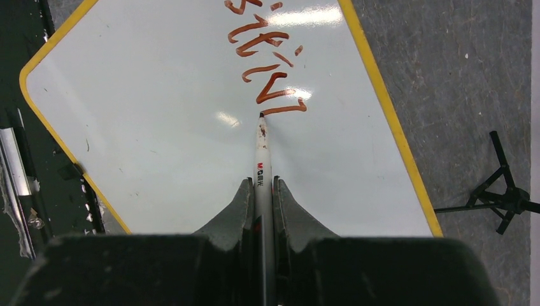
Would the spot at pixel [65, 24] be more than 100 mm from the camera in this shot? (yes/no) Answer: Yes.
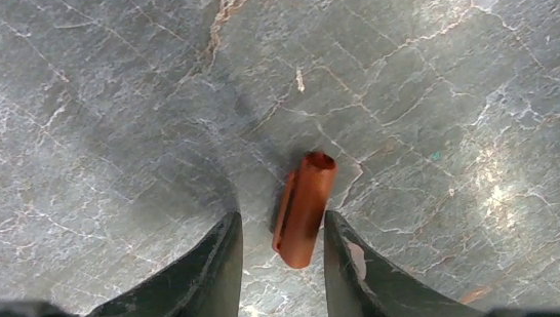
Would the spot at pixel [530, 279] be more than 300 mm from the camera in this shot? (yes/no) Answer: No.
